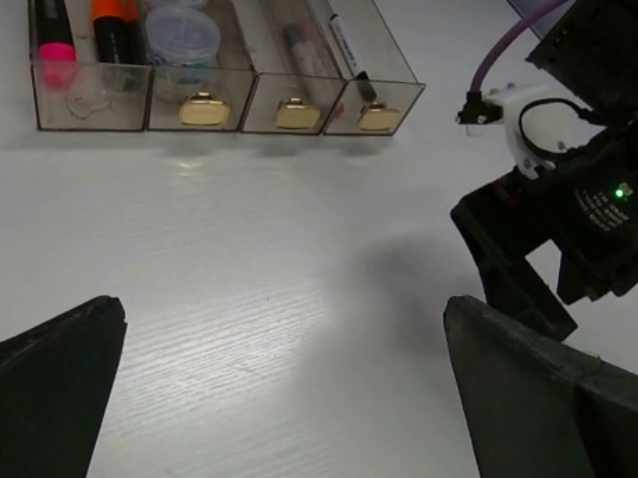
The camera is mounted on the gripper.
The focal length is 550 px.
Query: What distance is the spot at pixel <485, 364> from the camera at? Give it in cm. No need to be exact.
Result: 12 centimeters.
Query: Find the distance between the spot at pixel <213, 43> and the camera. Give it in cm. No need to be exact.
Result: 44 centimeters.
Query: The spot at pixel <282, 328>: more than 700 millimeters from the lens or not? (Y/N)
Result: N.
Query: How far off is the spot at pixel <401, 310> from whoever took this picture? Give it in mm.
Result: 420 millimeters.
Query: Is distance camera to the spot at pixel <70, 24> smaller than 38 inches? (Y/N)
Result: Y.
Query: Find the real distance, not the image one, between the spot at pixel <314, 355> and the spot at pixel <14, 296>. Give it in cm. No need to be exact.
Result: 19 centimeters.
